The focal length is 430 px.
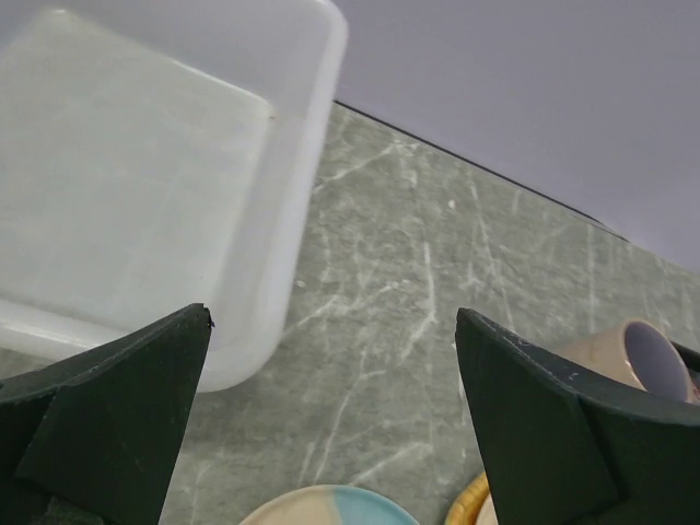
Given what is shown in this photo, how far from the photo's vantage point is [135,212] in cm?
35.9

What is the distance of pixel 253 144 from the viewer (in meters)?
0.453

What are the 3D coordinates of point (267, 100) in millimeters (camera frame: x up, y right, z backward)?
(188, -92, -486)

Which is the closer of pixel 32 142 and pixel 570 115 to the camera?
pixel 32 142

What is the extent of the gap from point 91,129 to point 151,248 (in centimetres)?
13.1

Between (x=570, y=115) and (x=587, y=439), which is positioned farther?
(x=570, y=115)

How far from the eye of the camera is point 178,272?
351 mm

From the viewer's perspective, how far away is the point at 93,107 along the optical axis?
39.0cm

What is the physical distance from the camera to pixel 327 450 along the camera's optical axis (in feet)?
1.104

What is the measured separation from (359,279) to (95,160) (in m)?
0.260

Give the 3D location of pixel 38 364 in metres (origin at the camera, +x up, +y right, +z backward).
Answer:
(-0.066, -0.206, -0.282)

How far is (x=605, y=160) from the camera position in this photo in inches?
23.94

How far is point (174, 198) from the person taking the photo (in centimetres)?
38.2

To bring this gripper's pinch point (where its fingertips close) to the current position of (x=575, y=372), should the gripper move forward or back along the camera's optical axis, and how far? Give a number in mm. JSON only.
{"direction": "back", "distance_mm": 60}

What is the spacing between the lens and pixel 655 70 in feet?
1.602

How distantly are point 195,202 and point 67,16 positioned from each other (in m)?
0.243

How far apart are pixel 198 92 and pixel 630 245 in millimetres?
699

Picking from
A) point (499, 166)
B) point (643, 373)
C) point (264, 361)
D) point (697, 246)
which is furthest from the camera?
point (697, 246)

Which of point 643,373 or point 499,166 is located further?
point 499,166

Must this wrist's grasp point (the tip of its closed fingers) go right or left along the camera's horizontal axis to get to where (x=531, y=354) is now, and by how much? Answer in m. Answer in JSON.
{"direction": "right", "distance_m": 0.048}

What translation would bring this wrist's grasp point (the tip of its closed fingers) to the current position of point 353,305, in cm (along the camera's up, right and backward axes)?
(-2.1, 1.1, -26.5)

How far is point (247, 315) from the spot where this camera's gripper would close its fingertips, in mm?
111

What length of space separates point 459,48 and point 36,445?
1.771ft

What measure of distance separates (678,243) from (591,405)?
84.4 centimetres

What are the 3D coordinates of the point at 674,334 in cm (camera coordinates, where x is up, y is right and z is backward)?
(-10.4, 49.1, -63.8)

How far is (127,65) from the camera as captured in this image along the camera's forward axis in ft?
1.412

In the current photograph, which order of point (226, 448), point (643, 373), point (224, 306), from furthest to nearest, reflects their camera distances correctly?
point (643, 373) → point (224, 306) → point (226, 448)
